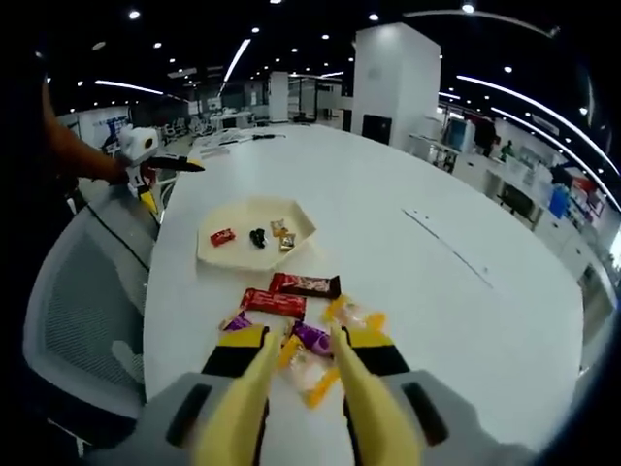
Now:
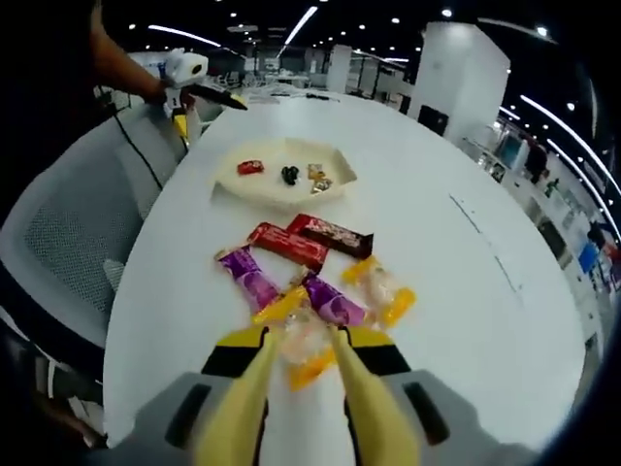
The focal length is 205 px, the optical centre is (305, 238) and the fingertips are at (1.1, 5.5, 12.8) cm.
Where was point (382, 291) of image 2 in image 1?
[356, 321]
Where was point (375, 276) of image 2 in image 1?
[348, 311]
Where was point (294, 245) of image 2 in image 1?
[278, 302]
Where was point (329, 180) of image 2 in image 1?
[292, 234]
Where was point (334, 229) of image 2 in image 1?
[306, 281]
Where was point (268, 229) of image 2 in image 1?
[254, 294]
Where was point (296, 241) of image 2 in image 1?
[279, 299]
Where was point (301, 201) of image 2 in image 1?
[274, 265]
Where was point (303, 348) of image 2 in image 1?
[307, 378]
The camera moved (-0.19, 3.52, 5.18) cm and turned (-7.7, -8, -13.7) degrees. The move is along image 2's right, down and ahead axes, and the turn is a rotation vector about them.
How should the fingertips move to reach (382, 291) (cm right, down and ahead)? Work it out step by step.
Match in image 1: (356, 321)
Lens distortion: too large to triangulate
Estimated depth ~ 18.2 cm
Right of the camera ~ 7.4 cm
Down from the camera ~ 5.1 cm
From the fingertips = (right, down, depth) - fingertips = (7.4, 5.1, 18.2) - (1.1, 5.5, 12.8) = (6.3, -0.4, 5.4) cm
Would the fingertips close on that exact spot? no
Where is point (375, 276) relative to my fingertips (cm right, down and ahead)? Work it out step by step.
Match in image 1: (348, 311)
Lens distortion: too large to triangulate
Estimated depth ~ 19.3 cm
Right of the camera ~ 7.0 cm
Down from the camera ~ 3.8 cm
From the fingertips = (right, down, depth) - fingertips = (7.0, 3.8, 19.3) - (1.1, 5.5, 12.8) = (5.9, -1.7, 6.5) cm
Would the fingertips close on that exact spot? no
